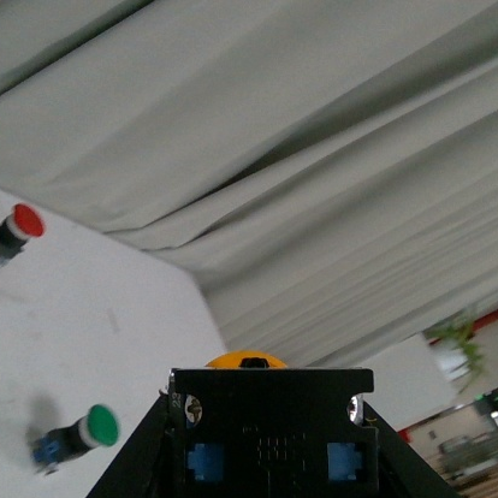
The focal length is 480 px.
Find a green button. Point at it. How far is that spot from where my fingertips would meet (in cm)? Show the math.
Where the fingertips would meet: pixel (255, 396), depth ≈ 10.2 cm
Green button: pixel (101, 421), depth ≈ 40.8 cm
Ahead = object depth - fingertip depth = 40.8 - 10.2 = 30.6 cm
Right of the fingertips ≈ -10.4 cm
Down from the fingertips ≈ 8.6 cm
Straight-line distance = sqrt(ahead^2 + right^2 + down^2) = sqrt(30.6^2 + (-10.4)^2 + 8.6^2) = 33.4 cm
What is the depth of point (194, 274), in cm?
101.5
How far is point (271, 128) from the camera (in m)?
0.630
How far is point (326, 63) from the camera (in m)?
0.559
